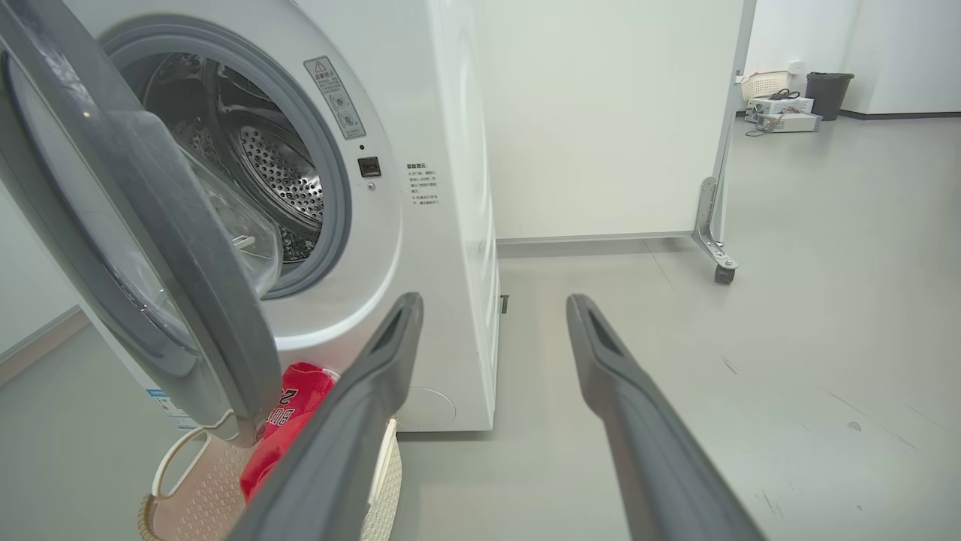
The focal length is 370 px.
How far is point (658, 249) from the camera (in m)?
1.056
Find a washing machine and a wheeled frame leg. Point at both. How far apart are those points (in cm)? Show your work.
Washing machine: at (245, 170), depth ≈ 70.7 cm
Wheeled frame leg: at (702, 235), depth ≈ 98.5 cm
Difference across the image ≈ 105.5 cm
Depth difference = 98.5 - 70.7 = 27.8 cm
Straight-line distance = √(difference across the image² + depth difference²) = √(105.5² + 27.8²) = 109.1 cm
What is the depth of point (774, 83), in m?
2.410
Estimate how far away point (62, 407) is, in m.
0.724
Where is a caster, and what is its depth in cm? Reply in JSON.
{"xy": [722, 273], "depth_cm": 87.5}
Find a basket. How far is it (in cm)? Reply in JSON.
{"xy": [191, 513], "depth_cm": 43.5}
